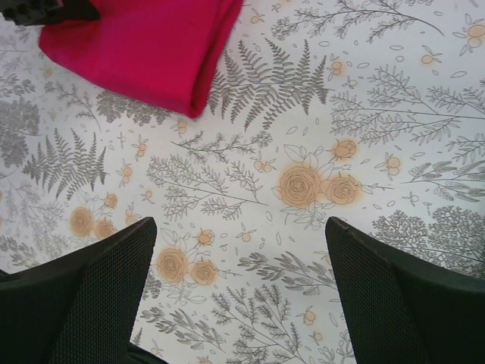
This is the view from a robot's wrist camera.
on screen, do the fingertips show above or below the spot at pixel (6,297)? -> Above.
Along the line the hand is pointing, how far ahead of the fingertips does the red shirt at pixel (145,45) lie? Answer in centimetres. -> 25.7 cm.
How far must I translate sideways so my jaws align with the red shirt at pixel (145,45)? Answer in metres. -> Left 0.111 m.
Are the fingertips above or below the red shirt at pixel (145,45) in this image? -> Below.
